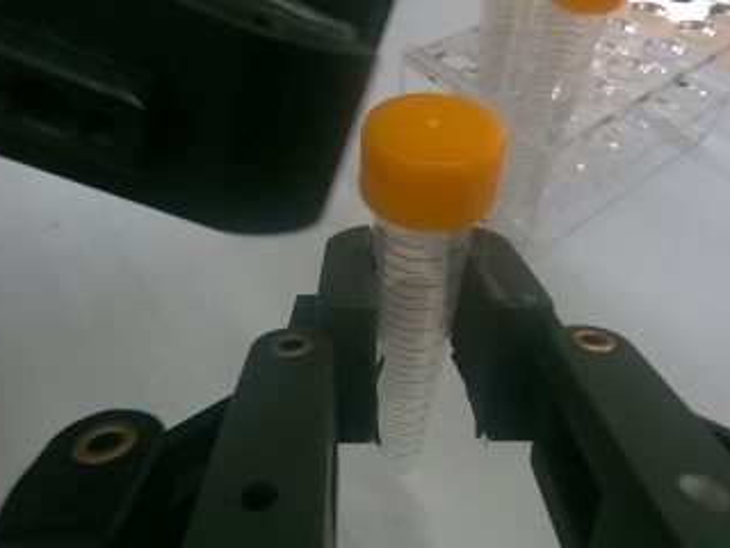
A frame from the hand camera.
I'm trying to figure out how much farther back point 658,142 is than point 128,357. Any idea? Answer in a sentence.
I'd say 5.8 cm.
Distance of the orange-capped tube located at 420,284 from the lens? Answer in a sentence.
It's roughly 7.7 cm from the lens.
Which is nearer to us in this shot, point 350,375 or point 576,247? Answer in a sentence.
Point 350,375 is closest.
